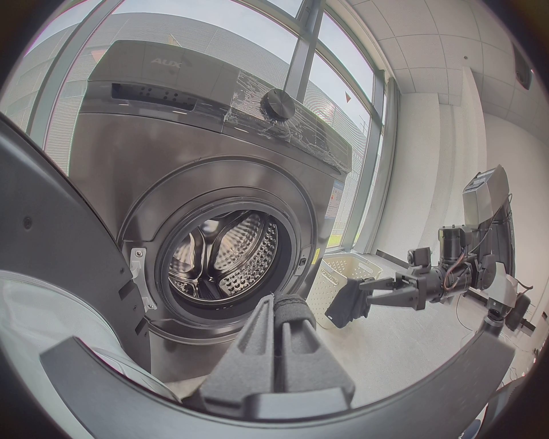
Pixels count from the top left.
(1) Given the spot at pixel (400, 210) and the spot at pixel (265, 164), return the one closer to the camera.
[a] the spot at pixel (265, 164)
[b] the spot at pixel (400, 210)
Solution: a
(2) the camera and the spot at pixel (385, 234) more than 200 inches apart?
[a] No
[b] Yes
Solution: a
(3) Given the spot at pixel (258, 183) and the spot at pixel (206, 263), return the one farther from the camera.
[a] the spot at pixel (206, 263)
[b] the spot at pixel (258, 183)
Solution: a
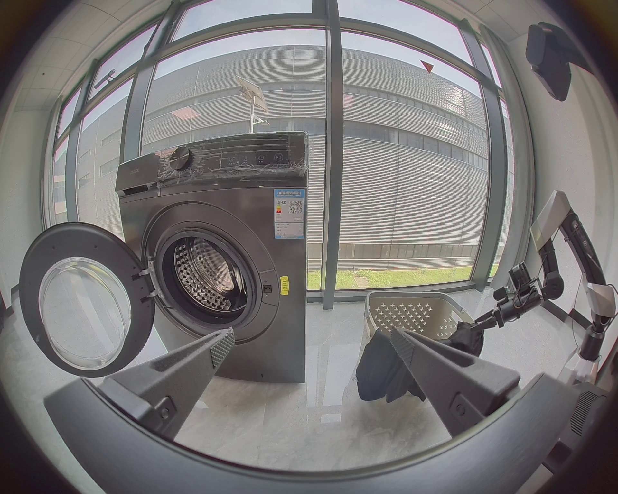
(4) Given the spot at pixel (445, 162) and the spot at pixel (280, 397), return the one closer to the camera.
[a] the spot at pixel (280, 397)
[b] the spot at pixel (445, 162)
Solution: a
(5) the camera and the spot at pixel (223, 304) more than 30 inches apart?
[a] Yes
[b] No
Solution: b
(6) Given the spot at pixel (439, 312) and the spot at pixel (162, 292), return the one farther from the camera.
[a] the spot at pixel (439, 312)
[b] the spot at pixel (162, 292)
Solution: a
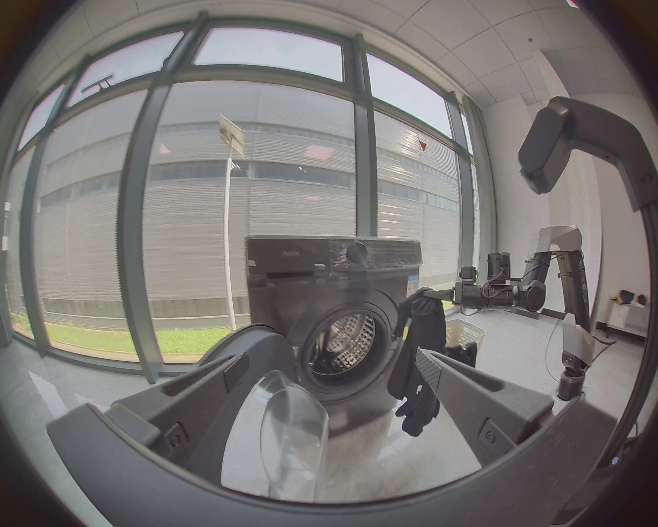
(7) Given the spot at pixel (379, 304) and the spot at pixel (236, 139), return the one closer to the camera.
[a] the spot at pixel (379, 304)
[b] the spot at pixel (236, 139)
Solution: a
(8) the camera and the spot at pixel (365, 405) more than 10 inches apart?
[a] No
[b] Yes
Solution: b
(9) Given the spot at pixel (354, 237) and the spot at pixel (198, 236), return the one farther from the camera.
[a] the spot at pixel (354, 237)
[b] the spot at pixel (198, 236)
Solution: b
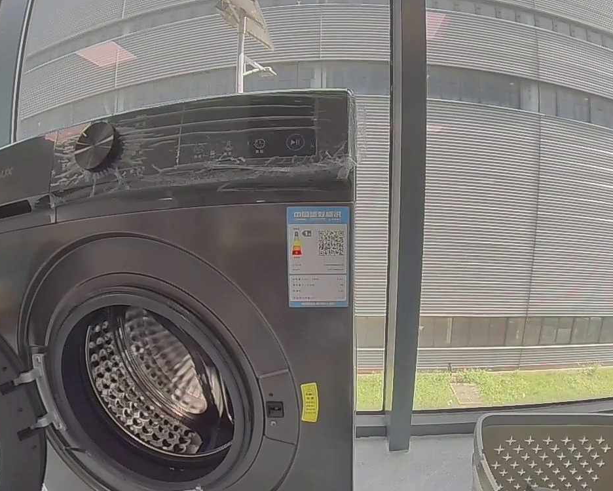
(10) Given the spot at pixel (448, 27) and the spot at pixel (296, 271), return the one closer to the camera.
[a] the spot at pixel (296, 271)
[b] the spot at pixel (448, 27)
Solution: a
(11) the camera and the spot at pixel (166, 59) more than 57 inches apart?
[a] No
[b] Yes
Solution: a
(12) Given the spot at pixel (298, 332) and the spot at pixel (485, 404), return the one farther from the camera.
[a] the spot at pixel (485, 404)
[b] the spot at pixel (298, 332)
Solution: a
